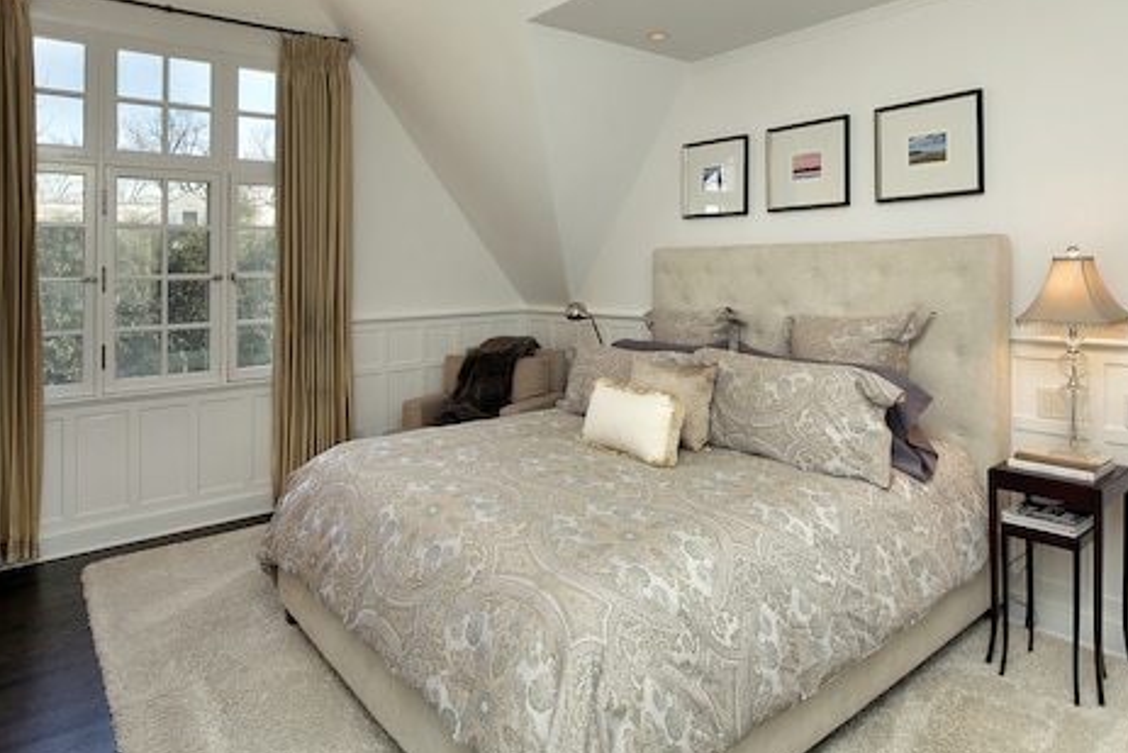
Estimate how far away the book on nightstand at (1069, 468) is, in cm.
248.0
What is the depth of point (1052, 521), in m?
2.467
